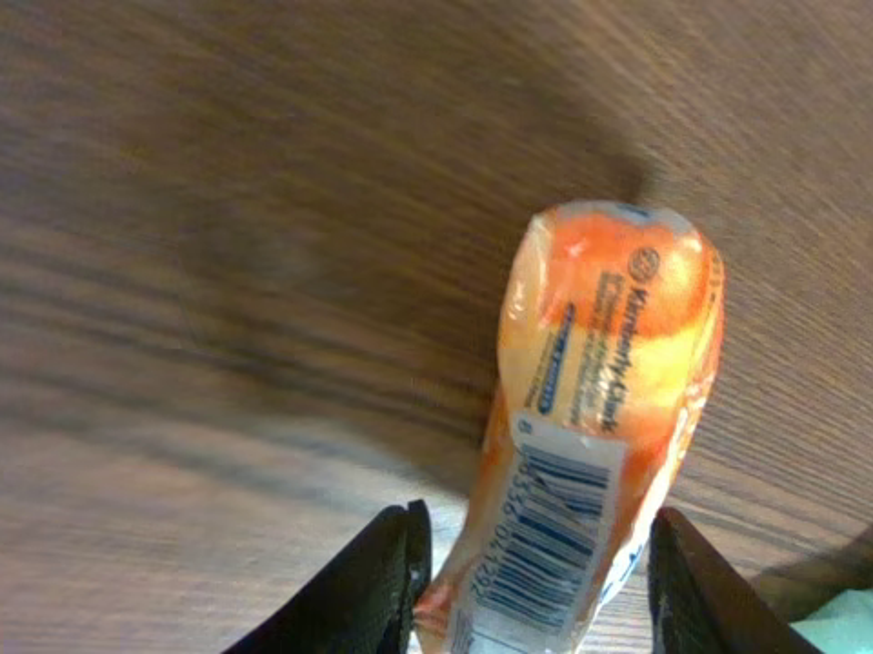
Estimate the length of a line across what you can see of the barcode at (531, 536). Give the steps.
Physical size ≈ 1.6 cm
Endpoints: (497, 526), (593, 555)
Size in the image = √((593 − 497)² + (555 − 526)²) = 100 px
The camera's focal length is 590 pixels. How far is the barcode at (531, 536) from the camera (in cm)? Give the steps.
Distance from the camera = focal length × physical size / size in the image = 590 × 1.6 / 100 = 9.4 cm
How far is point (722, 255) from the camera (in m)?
0.14
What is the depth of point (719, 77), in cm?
12.5
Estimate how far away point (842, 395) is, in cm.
17.7
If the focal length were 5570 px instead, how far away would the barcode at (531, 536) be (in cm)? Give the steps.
Distance from the camera = focal length × physical size / size in the image = 5570 × 1.6 / 100 = 89.1 cm
